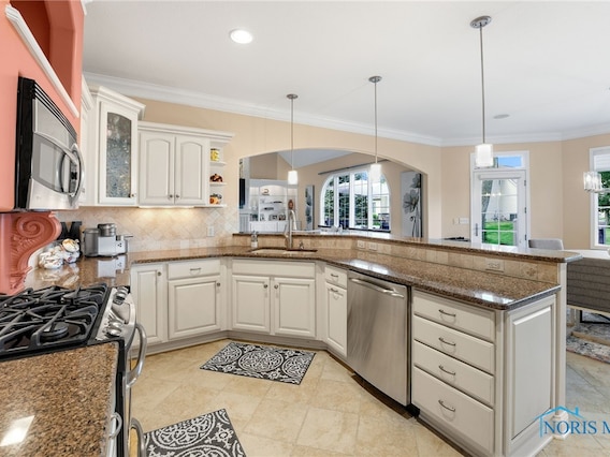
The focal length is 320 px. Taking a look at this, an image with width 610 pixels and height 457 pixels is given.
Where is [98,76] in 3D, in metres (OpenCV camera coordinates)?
(-2.04, -1.50, 3.17)

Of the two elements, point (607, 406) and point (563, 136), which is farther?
point (563, 136)

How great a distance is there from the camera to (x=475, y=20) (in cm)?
227

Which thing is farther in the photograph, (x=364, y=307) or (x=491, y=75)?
(x=491, y=75)

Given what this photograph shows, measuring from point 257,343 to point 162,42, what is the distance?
9.30 ft

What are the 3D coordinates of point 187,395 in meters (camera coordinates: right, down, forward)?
(-0.85, 1.21, 2.32)

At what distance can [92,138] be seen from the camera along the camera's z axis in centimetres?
269

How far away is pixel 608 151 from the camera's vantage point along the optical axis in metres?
4.78

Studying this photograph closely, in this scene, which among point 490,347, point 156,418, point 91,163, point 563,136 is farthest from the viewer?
point 563,136

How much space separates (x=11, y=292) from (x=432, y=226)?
5.49m

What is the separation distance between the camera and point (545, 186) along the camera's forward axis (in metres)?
5.38

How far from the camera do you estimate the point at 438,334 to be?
1.82 metres

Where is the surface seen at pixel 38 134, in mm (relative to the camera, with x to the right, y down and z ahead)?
(-900, -317, 1084)

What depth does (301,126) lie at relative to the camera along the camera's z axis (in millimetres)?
4408

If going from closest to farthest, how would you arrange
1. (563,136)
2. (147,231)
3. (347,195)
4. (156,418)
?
(156,418), (147,231), (563,136), (347,195)

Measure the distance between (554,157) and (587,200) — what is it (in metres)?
0.86

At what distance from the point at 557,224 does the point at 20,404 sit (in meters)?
6.80

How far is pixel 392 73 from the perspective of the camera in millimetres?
3121

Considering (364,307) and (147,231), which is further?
(147,231)

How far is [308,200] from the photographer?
8.67m

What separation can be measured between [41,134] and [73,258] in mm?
1924

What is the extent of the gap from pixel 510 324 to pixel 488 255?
2.17ft

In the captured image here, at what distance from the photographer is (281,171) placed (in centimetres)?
885
